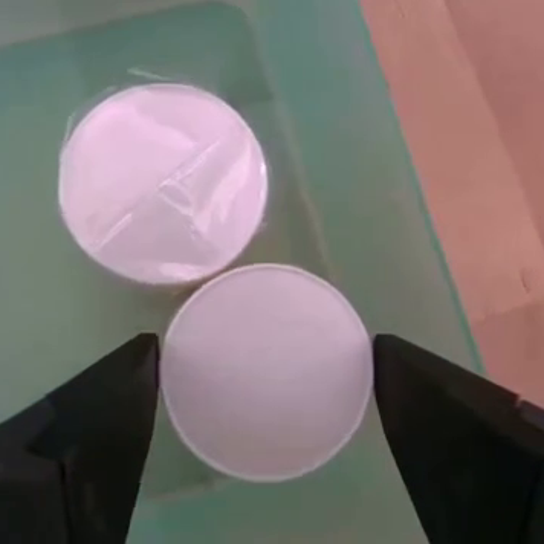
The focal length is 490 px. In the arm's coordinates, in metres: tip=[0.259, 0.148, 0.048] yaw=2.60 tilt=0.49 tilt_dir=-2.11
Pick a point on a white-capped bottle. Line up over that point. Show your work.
White-capped bottle: pixel (266, 346)
Going straight down, the gripper lands at: (274, 352)
Gap right in the image ~ -0.002 m
Gap up in the image ~ 0.001 m
Image right, in the arm's axes = (cos(yaw), sin(yaw)) = (cos(2.60), sin(2.60)) = (-0.857, 0.516)
Image up, in the arm's axes = (-sin(yaw), cos(yaw)) = (-0.516, -0.857)
Move = gap right * image right + gap up * image up = -0.002 * (-0.857, 0.516) + 0.001 * (-0.516, -0.857) = (0.001, -0.002) m
Goal = tip + move = (0.259, 0.148) + (0.001, -0.002) = (0.260, 0.146) m
Distance to move = sqrt(0.001**2 + (-0.002)**2) = 0.002 m
Lined up before moving (within 0.02 m)? 0.002 < 0.02, so yes
